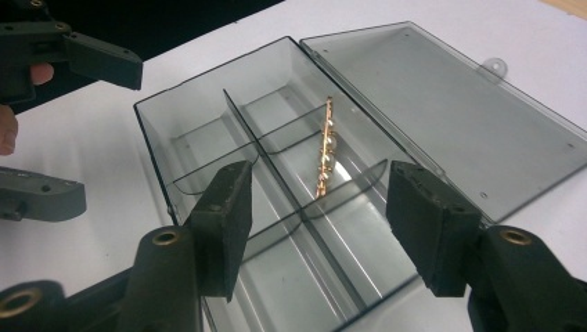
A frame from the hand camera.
> The point at [87, 143] is how far from the camera (m)?
0.249
> The pin at [326, 148] is how far from the camera (m)?
0.201
> The point at [335, 219] is how far from the camera (m)?
0.184
> The point at [540, 151] is how far from the camera (m)?
0.192
> The point at [517, 69] is how far from the camera (m)?
0.234
